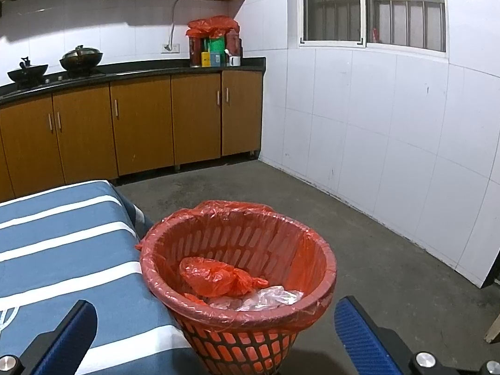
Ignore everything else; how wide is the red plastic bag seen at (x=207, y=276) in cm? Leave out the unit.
5.6

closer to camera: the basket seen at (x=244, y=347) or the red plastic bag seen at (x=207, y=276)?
basket

